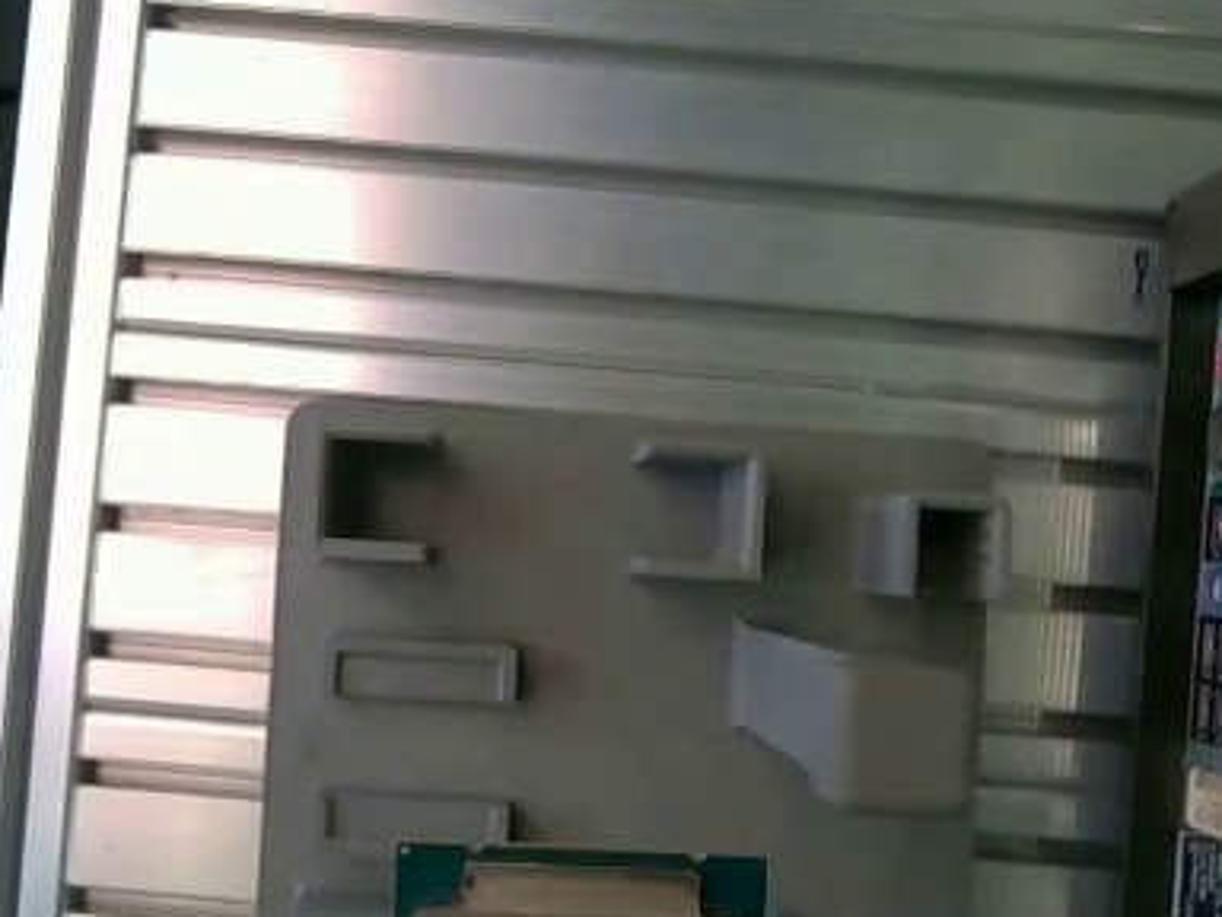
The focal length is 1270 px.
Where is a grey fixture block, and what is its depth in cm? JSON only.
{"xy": [879, 727], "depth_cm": 24.8}
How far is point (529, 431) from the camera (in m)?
0.390
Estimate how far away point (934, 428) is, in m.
0.396
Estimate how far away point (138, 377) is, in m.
0.400
